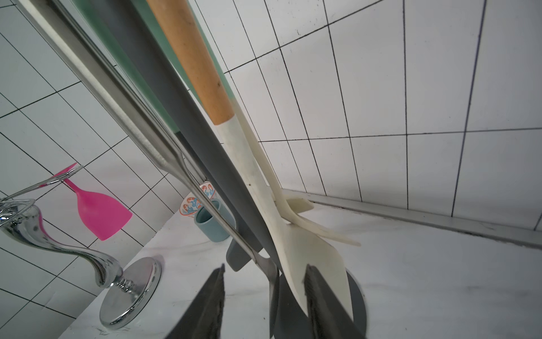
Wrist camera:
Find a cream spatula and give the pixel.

<259, 182>

